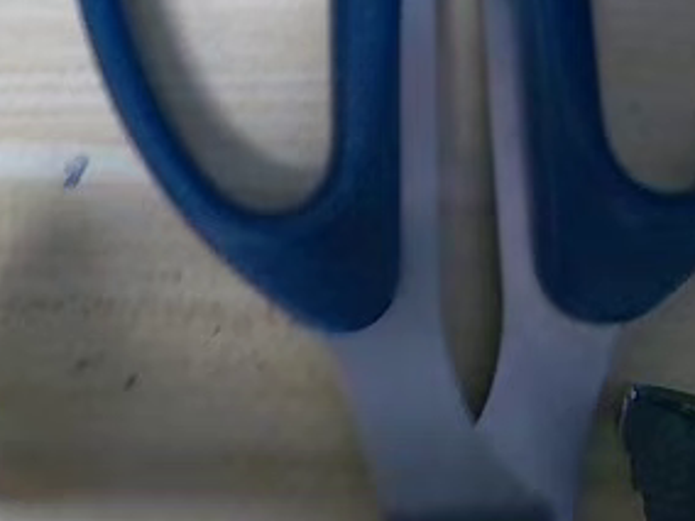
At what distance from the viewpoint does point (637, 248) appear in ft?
0.34

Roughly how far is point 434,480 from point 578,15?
51 mm

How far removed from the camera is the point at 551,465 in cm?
10.1

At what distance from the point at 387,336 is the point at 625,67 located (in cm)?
4.2

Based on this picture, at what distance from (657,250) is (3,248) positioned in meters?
0.07

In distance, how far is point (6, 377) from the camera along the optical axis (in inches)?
4.21

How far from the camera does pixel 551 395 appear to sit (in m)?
0.10

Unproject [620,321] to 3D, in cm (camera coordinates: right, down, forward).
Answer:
(2.8, 0.7, 10.3)

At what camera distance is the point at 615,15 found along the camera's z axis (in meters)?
0.12

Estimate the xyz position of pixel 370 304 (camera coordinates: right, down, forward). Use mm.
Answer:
(2, 5, 100)

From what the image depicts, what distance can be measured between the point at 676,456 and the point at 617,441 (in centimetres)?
1.5

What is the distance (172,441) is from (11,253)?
0.095ft

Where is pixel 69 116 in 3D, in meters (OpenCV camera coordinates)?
(-0.033, -0.017, 0.111)

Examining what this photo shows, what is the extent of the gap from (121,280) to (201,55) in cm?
2.7

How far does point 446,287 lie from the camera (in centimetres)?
10.3

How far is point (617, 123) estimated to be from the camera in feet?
0.37

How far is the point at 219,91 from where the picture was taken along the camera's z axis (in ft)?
0.36

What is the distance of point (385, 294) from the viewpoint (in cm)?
10.1
